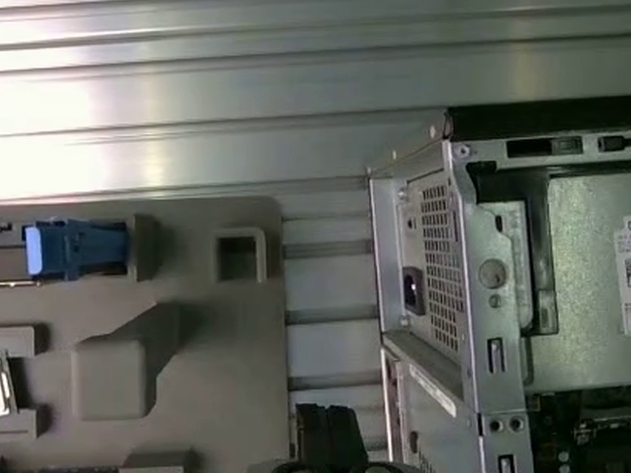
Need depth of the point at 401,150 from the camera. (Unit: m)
0.277 m
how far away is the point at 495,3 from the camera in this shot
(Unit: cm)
38.3 cm
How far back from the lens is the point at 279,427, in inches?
14.5 in
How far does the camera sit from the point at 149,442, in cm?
36.3 cm
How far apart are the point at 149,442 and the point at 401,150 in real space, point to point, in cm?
22.8 cm
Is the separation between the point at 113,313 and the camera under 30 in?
yes
